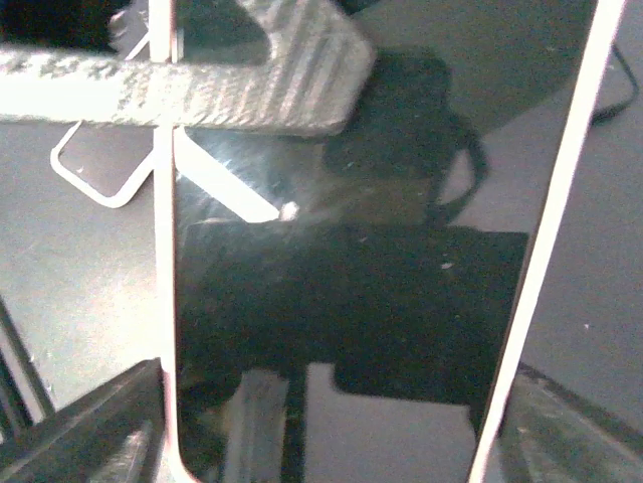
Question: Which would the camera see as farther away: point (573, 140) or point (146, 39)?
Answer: point (146, 39)

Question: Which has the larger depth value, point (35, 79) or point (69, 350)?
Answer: point (69, 350)

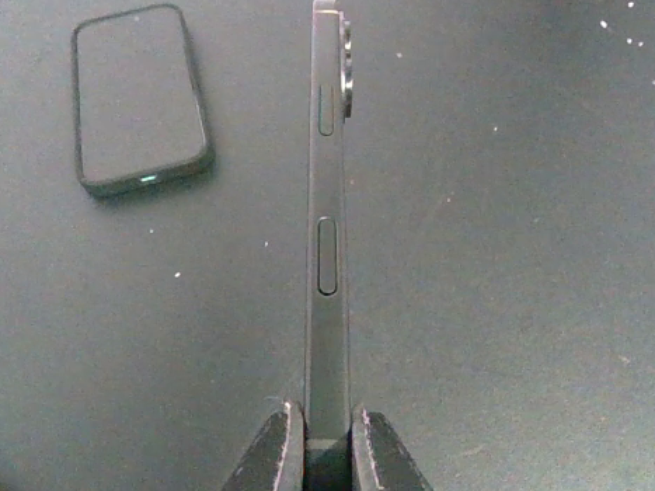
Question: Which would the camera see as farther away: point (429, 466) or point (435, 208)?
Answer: point (435, 208)

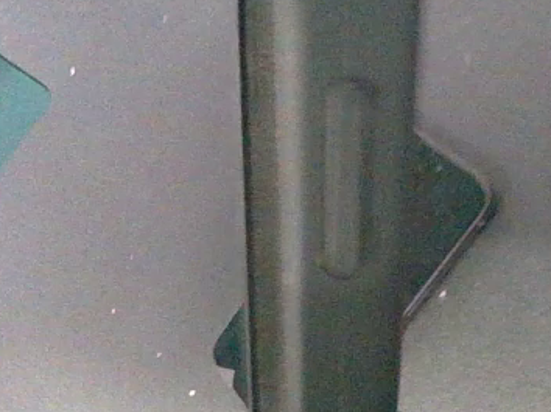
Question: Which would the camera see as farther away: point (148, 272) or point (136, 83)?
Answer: point (136, 83)

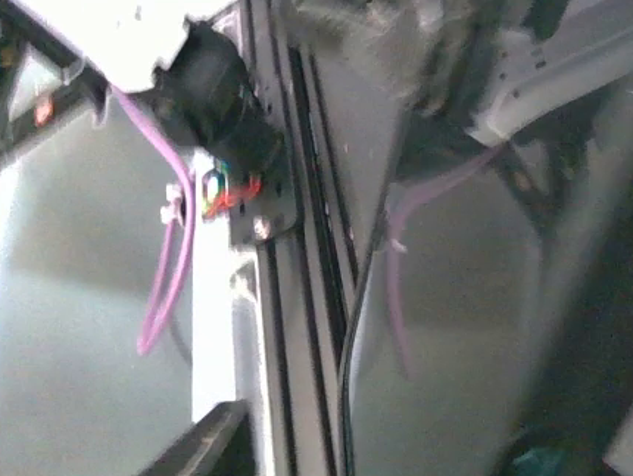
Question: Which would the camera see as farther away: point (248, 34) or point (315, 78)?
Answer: point (248, 34)

